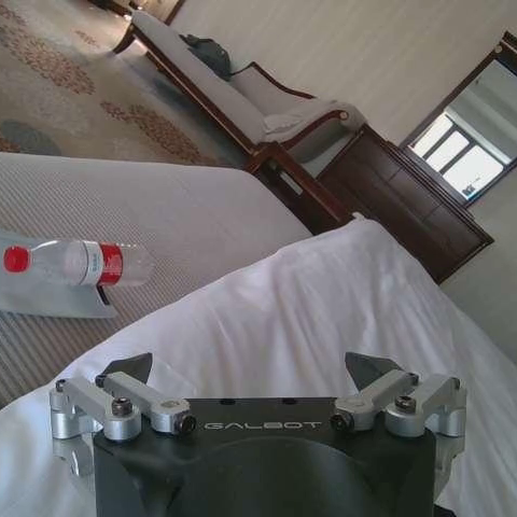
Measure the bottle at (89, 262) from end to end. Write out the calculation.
Actual span ≈ 21.3 cm
Endpoints: (3, 261), (153, 264)
Apparent span = √((153 - 3)² + (264 - 261)²) = 150 px
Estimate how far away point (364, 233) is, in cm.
136.5
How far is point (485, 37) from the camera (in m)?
2.96
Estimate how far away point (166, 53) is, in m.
3.26
